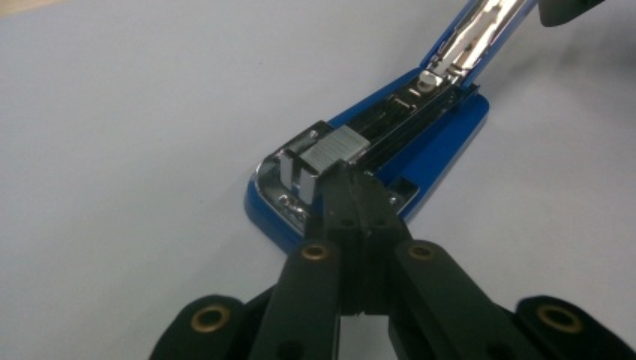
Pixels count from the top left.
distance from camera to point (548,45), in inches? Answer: 9.3 inches
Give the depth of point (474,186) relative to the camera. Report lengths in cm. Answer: 14.9 centimeters
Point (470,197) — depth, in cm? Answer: 14.5 centimeters
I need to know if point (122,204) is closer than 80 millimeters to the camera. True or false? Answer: false
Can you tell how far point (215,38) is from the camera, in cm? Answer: 20.8 centimeters
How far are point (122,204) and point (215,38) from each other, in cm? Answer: 12.9 centimeters
